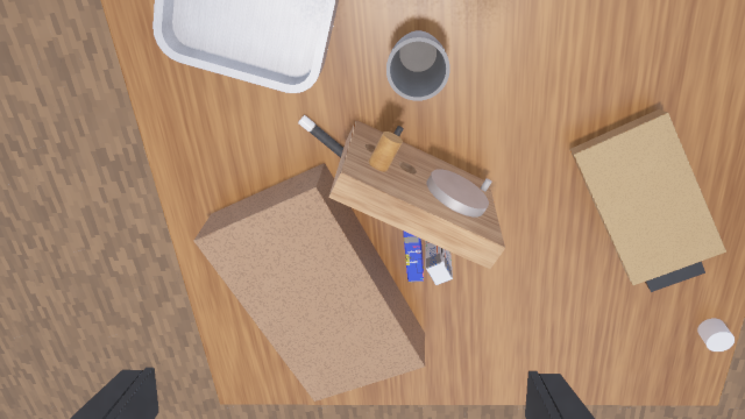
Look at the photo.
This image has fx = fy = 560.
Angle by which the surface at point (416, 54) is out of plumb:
90 deg
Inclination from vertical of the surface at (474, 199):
0 deg
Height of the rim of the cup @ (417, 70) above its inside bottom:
5.1 cm
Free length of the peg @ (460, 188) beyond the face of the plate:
0.8 cm
